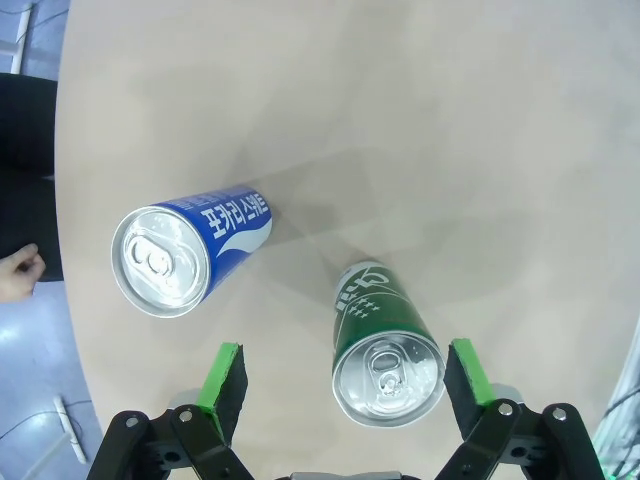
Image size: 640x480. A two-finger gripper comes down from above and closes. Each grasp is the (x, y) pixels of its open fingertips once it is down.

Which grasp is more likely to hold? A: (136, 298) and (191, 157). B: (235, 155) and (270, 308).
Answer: A

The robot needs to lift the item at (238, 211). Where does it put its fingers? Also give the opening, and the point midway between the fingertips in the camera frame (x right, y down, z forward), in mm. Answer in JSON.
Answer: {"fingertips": [[154, 186], [215, 311]], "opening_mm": 74, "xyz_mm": [-70, 1, 181]}

